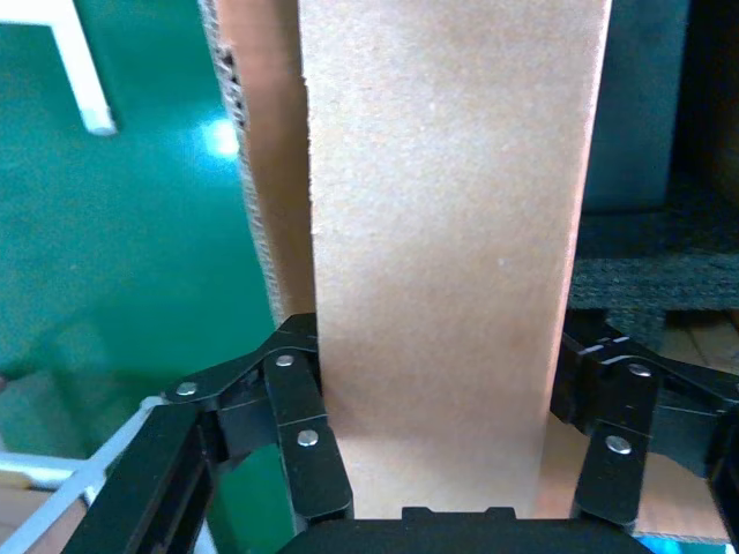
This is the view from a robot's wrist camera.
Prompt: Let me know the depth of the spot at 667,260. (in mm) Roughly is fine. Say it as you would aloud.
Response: Three hundred twenty-five millimetres

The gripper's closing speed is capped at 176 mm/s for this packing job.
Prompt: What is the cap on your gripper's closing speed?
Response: My gripper's closing speed is capped at 176 mm/s.

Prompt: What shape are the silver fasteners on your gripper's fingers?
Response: Round

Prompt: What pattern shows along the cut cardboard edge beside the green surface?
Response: Wavy corrugated ridges

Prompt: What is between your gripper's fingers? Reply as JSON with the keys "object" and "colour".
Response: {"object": "cardboard box or piece", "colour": "light brown"}

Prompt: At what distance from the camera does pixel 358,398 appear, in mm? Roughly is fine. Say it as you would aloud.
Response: One hundred twenty-eight millimetres

